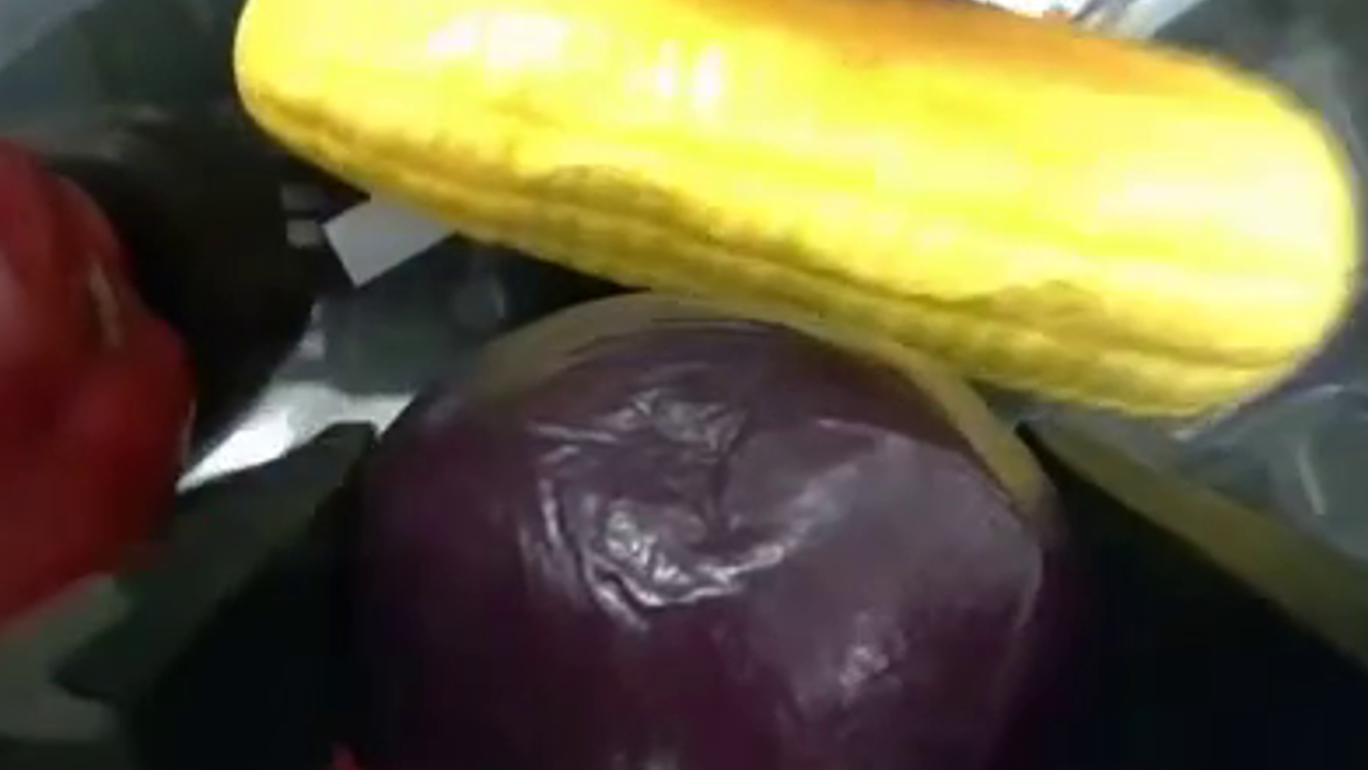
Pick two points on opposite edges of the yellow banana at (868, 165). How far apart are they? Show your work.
Actual size ~ 11.8 cm
Edges: (244, 14), (1356, 284)
Size in pixels = sqrt((1356 - 244)**2 + (284 - 14)**2) = 1144 px
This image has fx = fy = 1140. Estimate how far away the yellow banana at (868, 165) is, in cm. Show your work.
Depth = focal length * actual size / size in pixels = 1140 * 11.8 / 1144 = 11.8 cm
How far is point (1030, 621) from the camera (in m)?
0.080
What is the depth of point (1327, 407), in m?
0.170
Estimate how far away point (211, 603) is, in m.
0.071
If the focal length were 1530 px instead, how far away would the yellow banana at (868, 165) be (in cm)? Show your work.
Depth = focal length * actual size / size in pixels = 1530 * 11.8 / 1144 = 15.8 cm
